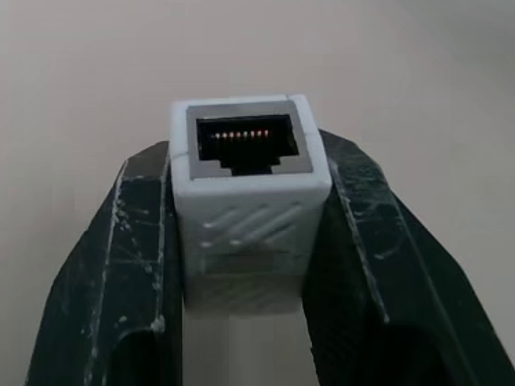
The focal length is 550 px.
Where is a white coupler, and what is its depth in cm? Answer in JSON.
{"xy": [243, 190], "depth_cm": 6.9}
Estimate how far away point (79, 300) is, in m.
0.060
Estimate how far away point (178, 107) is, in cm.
8.3
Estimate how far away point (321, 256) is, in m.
0.071
